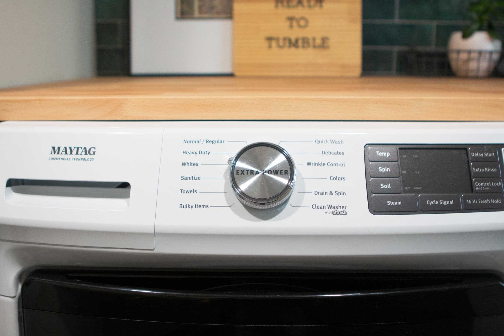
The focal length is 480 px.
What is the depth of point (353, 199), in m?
0.529
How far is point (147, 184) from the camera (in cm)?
53.6
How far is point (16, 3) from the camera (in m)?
0.782
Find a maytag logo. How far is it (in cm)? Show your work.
Position in the image: (72, 150)
Endpoints: (51, 150), (96, 150)
Size in pixels = 96 − 51 = 45 px
True size ≈ 5.1 cm
Depth = focal length × true size / size in pixels = 480 × 5.1 / 45 = 54.4 cm
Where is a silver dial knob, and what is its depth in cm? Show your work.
Position in the image: (262, 175)
Endpoints: (229, 167), (295, 182)
Size in pixels = √((295 − 229)² + (182 − 167)²) = 68 px
True size ≈ 7.1 cm
Depth = focal length × true size / size in pixels = 480 × 7.1 / 68 = 50.1 cm
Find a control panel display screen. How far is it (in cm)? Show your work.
Position in the image: (435, 170)
Endpoints: (401, 167), (469, 174)
Size in pixels = √((469 − 401)² + (174 − 167)²) = 68 px
True size ≈ 7.8 cm
Depth = focal length × true size / size in pixels = 480 × 7.8 / 68 = 55.1 cm
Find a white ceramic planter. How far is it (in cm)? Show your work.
Position in the image: (473, 54)
Endpoints: (448, 54), (500, 53)
Size in pixels = √((500 − 448)² + (54 − 53)²) = 52 px
True size ≈ 11.3 cm
Depth = focal length × true size / size in pixels = 480 × 11.3 / 52 = 104.3 cm
